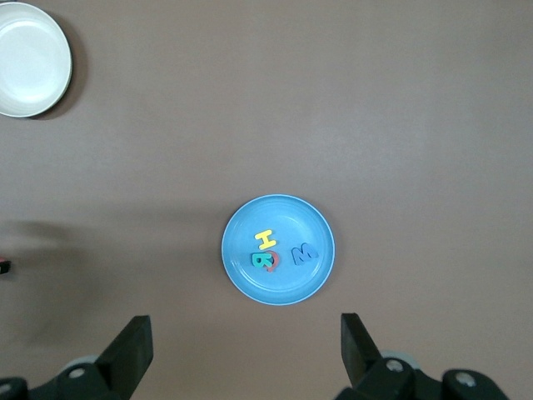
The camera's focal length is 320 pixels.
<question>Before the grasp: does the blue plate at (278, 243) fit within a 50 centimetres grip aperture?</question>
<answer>Yes</answer>
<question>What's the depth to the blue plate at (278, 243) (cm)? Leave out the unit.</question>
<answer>57.9</answer>
